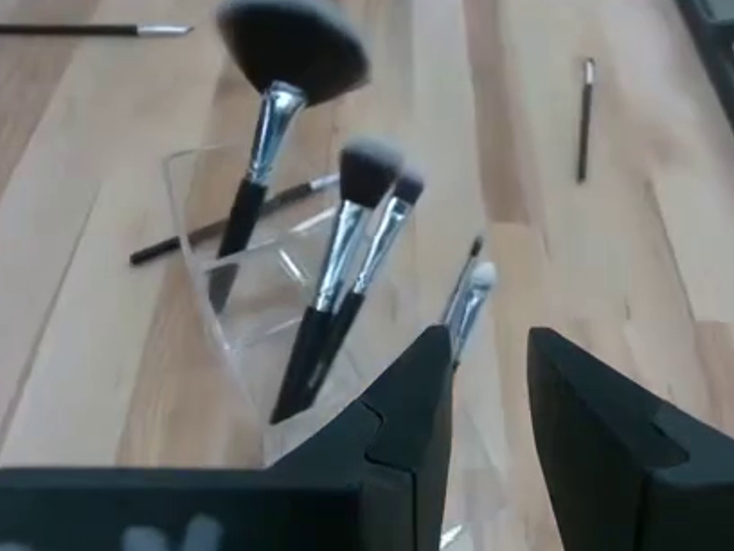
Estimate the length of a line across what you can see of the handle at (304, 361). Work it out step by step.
Real span ≈ 4.5 cm
Edge pixels: (288, 417), (320, 312)
Apparent span = √((320 − 288)² + (417 − 312)²) = 110 px
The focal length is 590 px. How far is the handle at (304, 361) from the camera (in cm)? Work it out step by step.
Distance from the camera = focal length × real span / apparent span = 590 × 4.5 / 110 = 24.1 cm
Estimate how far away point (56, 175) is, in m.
0.312
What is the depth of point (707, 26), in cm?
53.0
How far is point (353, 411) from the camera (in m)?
0.071
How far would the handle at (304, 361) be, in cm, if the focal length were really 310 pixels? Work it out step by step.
Distance from the camera = focal length × real span / apparent span = 310 × 4.5 / 110 = 12.7 cm
